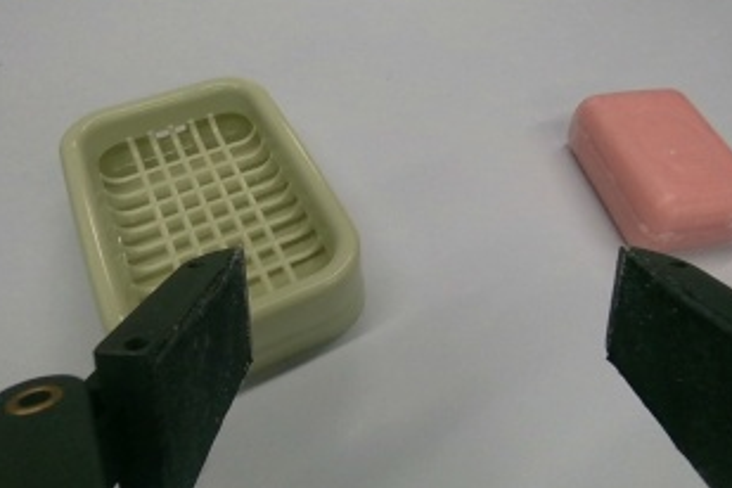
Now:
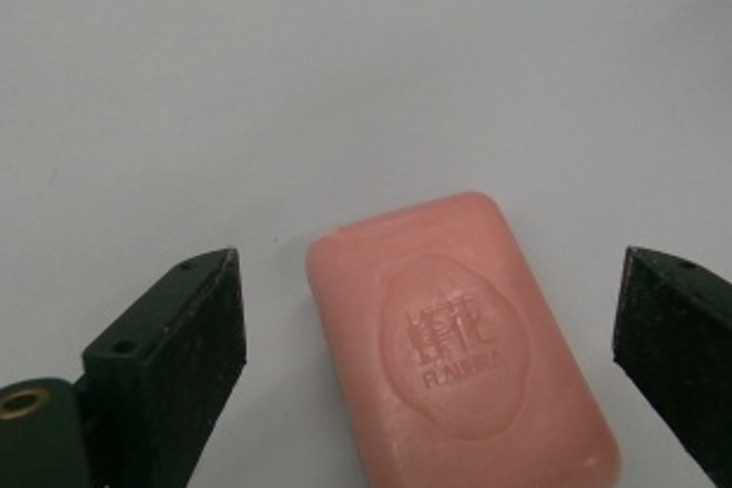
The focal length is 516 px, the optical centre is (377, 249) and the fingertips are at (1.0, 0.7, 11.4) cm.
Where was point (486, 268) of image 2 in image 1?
[687, 119]
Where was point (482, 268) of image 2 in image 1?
[685, 119]
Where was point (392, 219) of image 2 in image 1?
[629, 94]
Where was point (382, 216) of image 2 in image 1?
[623, 93]
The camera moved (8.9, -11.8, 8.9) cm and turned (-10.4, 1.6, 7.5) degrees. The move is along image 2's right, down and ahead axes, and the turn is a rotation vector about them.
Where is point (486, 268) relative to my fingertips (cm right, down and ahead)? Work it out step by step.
Same point in image 1: (687, 119)
Lens distortion: small
Without the rotation = (687, 119) rotated by (10.4, -1.6, -7.5) degrees = (662, -25)
Shift in y = -25 - 268 = -293 px
Pixels from centre = -25 - 249 = -274 px
Depth = (focal length * move down - pixels from centre * move ahead) / shift = (516 * (-11.8) - (-274) * 8.9) / (-293) = (-6088.8 - (-2438.6)) / (-293) = -3650.2 / (-293) = 12.5 cm
Right of the camera = (x - centre x) * depth / focal length = (486 - 377) * 12.5 / 516 = 2.6 cm
Down from the camera = (y - centre y) * depth / focal length = (268 - 249) * 12.5 / 516 = 0.5 cm
From the fingertips = (right, down, depth) - fingertips = (2.6, 0.5, 12.5) - (1.0, 0.7, 11.4) = (1.6, -0.2, 1.1) cm
Is that point where the fingertips would close? maybe
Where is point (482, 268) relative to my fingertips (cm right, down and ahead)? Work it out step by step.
Same point in image 1: (685, 119)
Lens distortion: small
Without the rotation = (685, 119) rotated by (10.4, -1.6, -7.5) degrees = (660, -25)
Shift in y = -25 - 268 = -293 px
Pixels from centre = -25 - 249 = -274 px
Depth = (focal length * move down - pixels from centre * move ahead) / shift = (516 * (-11.8) - (-274) * 8.9) / (-293) = (-6088.8 - (-2438.6)) / (-293) = -3650.2 / (-293) = 12.5 cm
Right of the camera = (x - centre x) * depth / focal length = (482 - 377) * 12.5 / 516 = 2.5 cm
Down from the camera = (y - centre y) * depth / focal length = (268 - 249) * 12.5 / 516 = 0.5 cm
From the fingertips = (right, down, depth) - fingertips = (2.5, 0.5, 12.5) - (1.0, 0.7, 11.4) = (1.5, -0.2, 1.1) cm
Is that point where the fingertips would close? maybe
